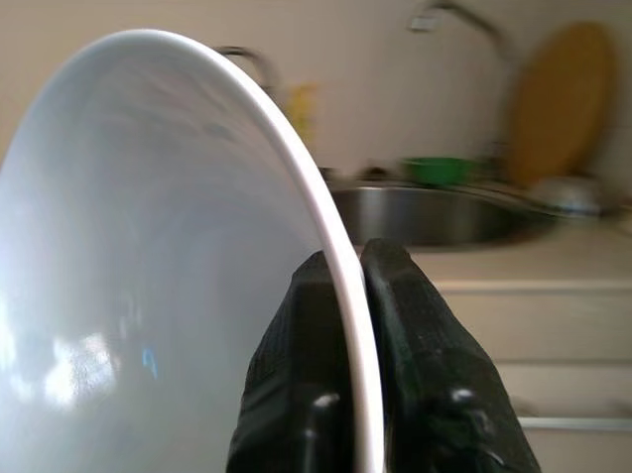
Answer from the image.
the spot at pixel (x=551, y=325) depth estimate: 36 centimeters
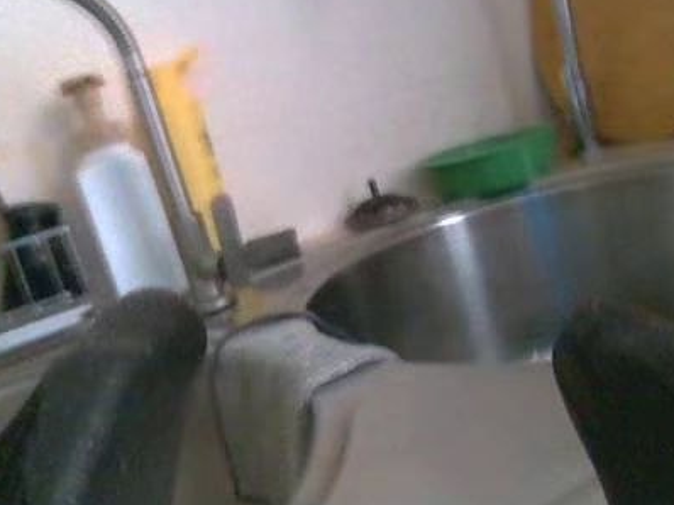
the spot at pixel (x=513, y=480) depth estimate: 19 centimeters
